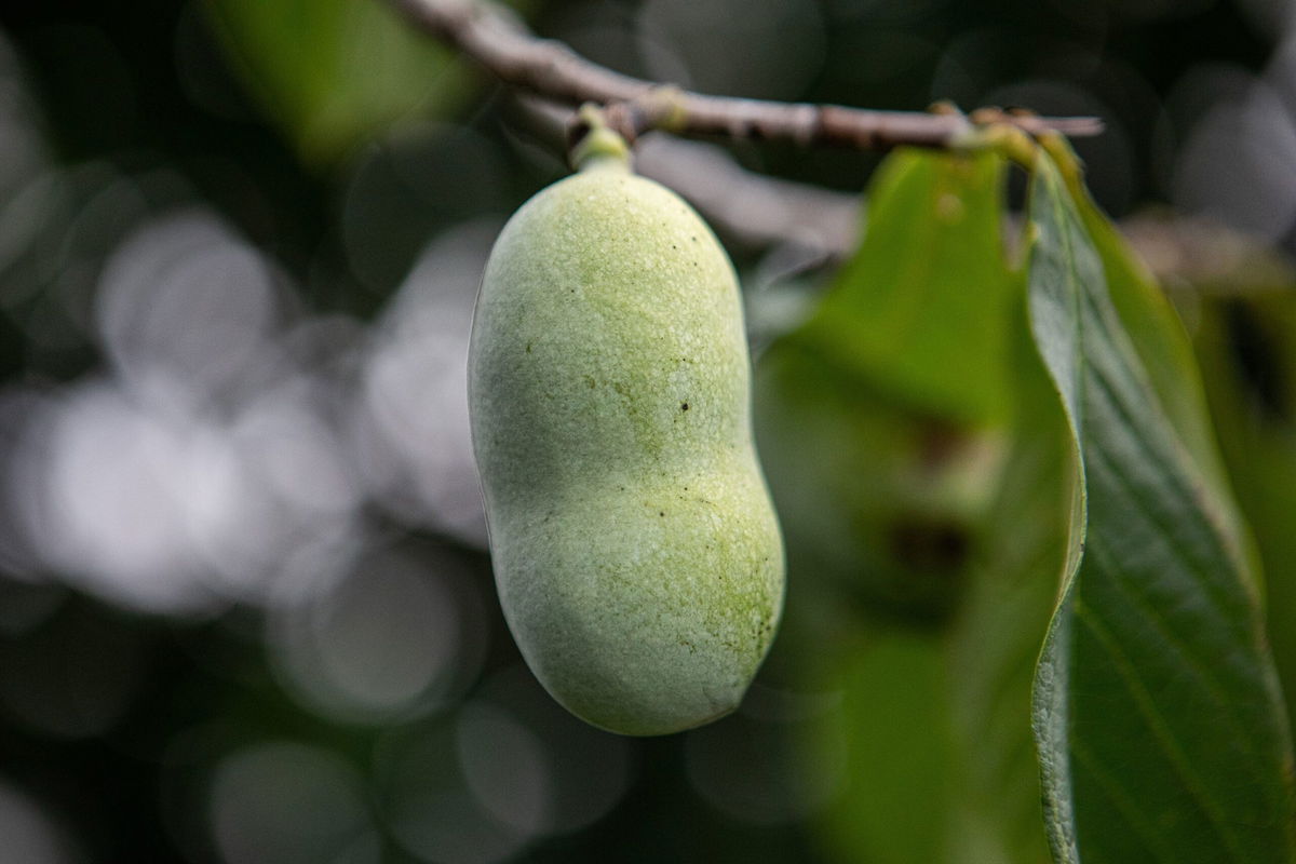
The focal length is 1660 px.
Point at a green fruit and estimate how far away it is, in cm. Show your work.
Pixel: (624, 450)
Edge pixels: (594, 135), (661, 731)
Size in pixels = √((661 − 594)² + (731 − 135)²) = 600 px
Real size ≈ 10.3 cm
Distance = focal length × real size / size in pixels = 1660 × 10.3 / 600 = 28.5 cm
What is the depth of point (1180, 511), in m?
0.320
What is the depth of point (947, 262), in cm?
40.5
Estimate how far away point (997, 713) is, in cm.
35.6
